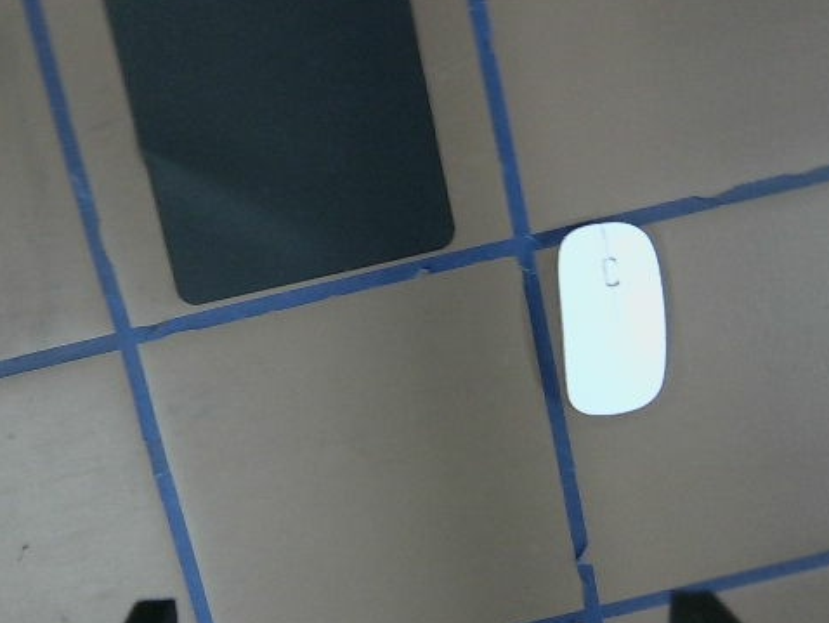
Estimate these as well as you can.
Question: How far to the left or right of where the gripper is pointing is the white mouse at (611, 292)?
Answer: My estimate is 5.1 inches right.

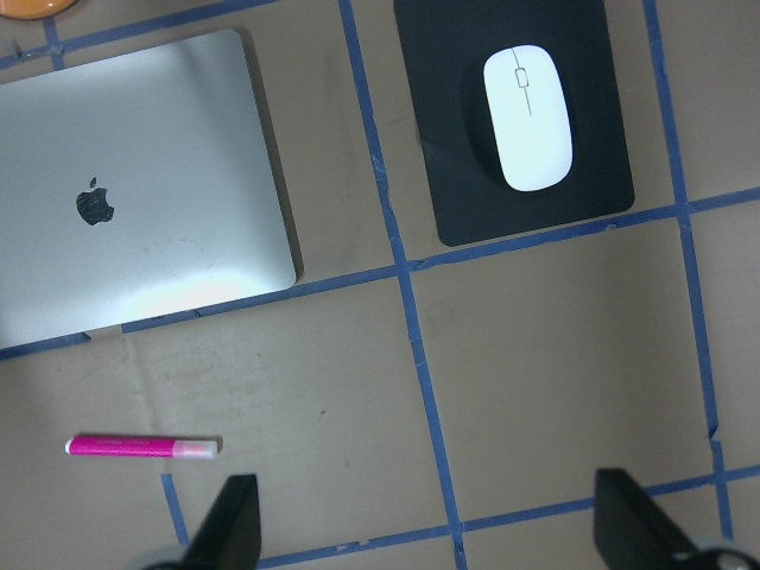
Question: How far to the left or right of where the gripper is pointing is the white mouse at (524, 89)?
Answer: My estimate is 3.8 inches right.

